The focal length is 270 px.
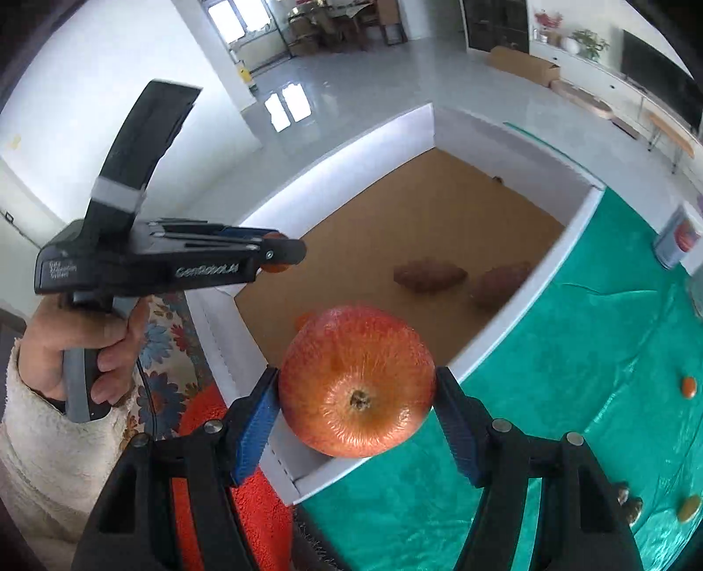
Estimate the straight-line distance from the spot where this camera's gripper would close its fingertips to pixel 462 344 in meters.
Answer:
0.18

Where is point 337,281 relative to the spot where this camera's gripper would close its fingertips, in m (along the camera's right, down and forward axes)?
(-0.025, -0.063, 0.216)

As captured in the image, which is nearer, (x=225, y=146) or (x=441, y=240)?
(x=441, y=240)

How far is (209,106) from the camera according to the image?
45.19 inches

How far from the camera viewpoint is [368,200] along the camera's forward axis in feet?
1.29

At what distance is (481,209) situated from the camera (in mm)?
338

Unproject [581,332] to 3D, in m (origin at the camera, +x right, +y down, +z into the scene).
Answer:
(0.272, 0.036, 0.240)

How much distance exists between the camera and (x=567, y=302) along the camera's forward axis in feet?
0.85

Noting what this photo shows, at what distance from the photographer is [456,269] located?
289mm

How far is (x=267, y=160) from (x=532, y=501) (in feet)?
6.18

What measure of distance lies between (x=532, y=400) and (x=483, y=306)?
0.12 m

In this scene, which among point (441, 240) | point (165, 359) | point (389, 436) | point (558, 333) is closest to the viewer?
point (389, 436)

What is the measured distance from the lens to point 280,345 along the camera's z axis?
0.33m

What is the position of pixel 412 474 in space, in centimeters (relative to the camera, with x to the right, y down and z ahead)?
(5.8, 17.8, 23.5)

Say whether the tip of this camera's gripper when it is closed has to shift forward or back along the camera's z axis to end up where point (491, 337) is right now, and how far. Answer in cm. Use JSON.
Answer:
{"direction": "forward", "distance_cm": 5.8}

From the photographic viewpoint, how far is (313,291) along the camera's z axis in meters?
0.35

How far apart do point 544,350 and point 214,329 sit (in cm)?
36.8

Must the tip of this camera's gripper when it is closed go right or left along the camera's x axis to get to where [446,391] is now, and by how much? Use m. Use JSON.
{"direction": "right", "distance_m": 0.032}

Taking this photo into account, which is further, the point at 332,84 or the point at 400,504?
the point at 332,84

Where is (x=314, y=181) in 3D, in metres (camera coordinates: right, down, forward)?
(-0.054, -0.158, 0.326)

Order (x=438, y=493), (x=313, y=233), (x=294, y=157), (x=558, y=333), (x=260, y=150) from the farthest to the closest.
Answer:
(x=260, y=150), (x=294, y=157), (x=313, y=233), (x=558, y=333), (x=438, y=493)

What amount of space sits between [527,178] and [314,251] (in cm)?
33.1

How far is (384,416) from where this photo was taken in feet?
0.30

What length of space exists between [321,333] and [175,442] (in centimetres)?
6.7

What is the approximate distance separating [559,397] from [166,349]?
0.78 metres

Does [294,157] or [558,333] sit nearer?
[558,333]

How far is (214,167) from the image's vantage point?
60.07 inches
